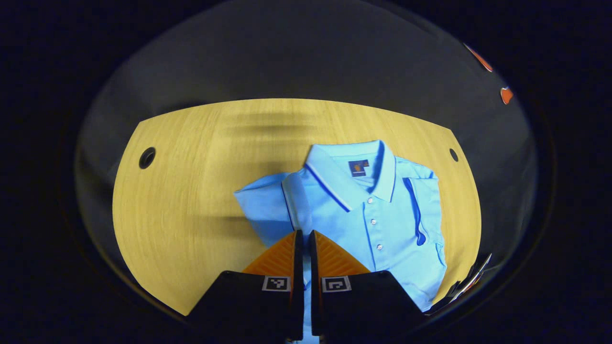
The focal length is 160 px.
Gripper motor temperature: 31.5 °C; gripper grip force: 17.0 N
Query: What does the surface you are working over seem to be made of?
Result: It seems to be made of light-coloured wood or a wood-effect laminate.
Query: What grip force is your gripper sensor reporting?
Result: 17.0 N
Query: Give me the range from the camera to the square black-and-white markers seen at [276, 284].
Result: 6 cm
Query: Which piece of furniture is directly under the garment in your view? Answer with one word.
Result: Table
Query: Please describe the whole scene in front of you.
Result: A light blue polo shirt with a striped collar lies on a light wooden table with a dark round hole near each side. My two gripper fingers, with orange parts and square black-and-white markers, reach in from the bottom. The surroundings beyond the table are dark, with a couple of small red-orange items at the upper right.
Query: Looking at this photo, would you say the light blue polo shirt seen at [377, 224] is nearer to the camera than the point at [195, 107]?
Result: Yes
